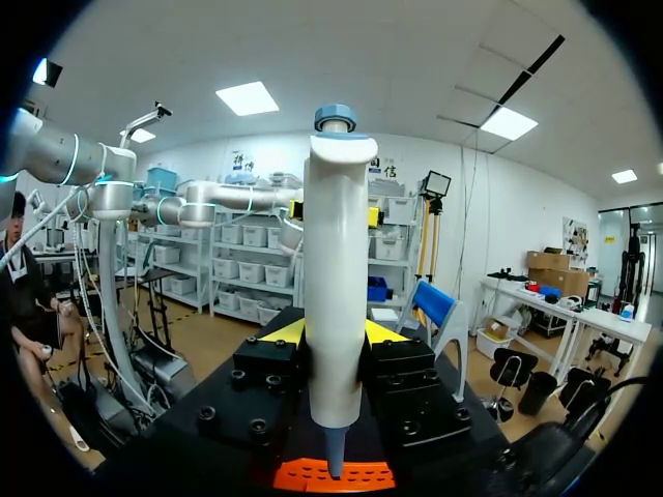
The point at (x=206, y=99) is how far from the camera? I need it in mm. approximately 1838 mm
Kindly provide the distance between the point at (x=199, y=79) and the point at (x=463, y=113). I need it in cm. approximately 286.2 cm
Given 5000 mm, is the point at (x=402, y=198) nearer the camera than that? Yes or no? yes
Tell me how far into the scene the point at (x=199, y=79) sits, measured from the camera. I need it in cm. approximately 142.9 cm
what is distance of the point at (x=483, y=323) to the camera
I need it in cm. approximately 246.2 cm
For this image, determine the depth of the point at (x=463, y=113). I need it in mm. approximately 1825 mm
